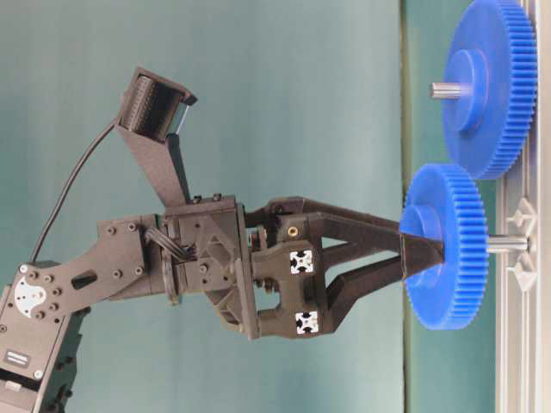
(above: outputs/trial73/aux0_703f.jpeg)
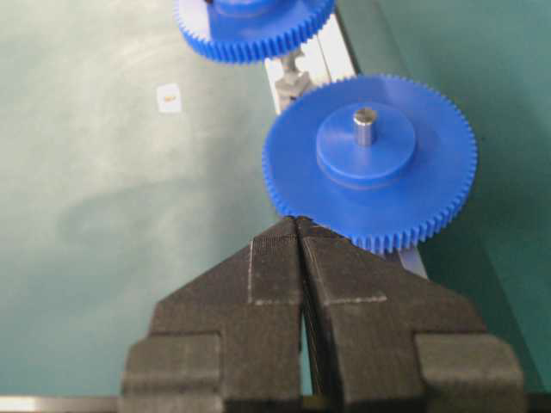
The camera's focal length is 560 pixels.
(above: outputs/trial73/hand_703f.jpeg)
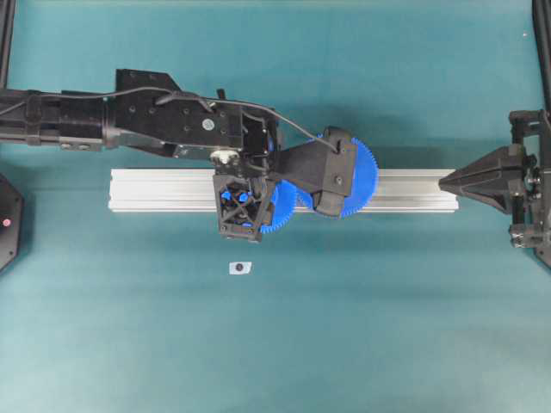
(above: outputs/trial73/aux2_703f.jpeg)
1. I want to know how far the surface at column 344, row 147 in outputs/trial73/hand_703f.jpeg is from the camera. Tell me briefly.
Roughly 309 mm.
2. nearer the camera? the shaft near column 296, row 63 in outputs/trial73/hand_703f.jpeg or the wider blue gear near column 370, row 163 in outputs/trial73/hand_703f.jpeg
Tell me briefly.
The wider blue gear, it seems.
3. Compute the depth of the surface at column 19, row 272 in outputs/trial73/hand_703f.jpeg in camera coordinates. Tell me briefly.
Somewhere near 369 mm.
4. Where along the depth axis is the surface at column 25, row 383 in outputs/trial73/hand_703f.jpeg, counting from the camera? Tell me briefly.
326 mm from the camera.
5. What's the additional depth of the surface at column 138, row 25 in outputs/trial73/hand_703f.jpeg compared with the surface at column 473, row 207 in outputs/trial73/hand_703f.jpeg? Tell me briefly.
The gap is 147 mm.
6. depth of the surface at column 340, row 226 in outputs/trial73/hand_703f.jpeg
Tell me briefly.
Approximately 297 mm.
